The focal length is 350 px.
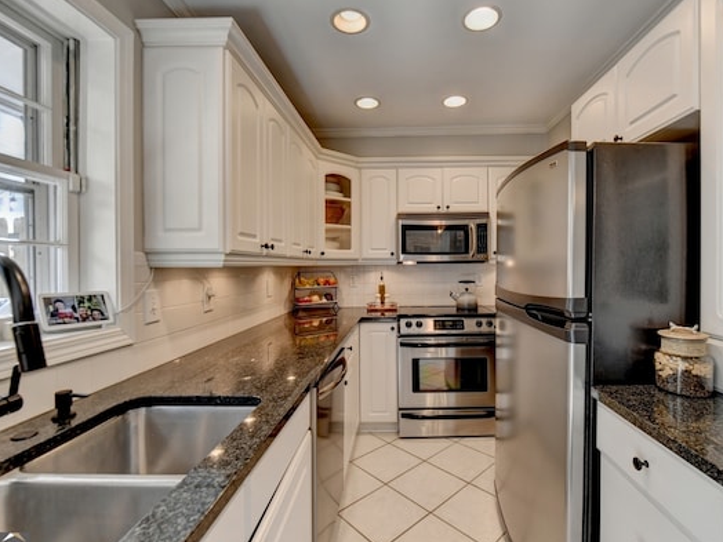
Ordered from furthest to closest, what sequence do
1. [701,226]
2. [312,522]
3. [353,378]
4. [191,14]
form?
[353,378] → [191,14] → [312,522] → [701,226]

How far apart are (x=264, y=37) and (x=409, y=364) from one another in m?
2.31

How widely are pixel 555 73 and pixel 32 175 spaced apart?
2660 millimetres

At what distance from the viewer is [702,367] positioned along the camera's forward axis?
977 mm

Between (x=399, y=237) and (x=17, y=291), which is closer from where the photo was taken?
(x=17, y=291)

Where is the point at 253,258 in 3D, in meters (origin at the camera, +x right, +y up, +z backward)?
(-0.50, 0.06, -1.70)

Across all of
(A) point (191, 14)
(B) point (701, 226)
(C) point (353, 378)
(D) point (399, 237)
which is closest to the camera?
(B) point (701, 226)

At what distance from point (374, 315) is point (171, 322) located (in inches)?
60.1

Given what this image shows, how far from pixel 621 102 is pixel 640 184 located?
1.56 ft

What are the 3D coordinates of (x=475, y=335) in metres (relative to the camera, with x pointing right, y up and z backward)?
(0.87, -0.49, -2.62)

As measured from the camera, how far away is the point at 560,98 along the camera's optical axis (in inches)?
98.5

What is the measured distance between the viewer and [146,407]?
44.8 inches

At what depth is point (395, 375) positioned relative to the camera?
8.98 ft

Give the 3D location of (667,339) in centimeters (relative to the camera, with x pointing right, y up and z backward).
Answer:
(95, -22, -104)

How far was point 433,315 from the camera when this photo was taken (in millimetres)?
2659

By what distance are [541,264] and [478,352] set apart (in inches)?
59.3

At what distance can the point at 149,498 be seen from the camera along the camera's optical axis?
2.64 ft

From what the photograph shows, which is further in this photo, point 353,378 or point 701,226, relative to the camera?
point 353,378

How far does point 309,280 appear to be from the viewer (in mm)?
3096

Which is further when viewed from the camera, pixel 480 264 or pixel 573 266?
pixel 480 264

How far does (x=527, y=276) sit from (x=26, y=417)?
164 cm

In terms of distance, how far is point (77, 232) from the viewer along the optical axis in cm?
132

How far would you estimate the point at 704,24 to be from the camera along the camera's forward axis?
101cm
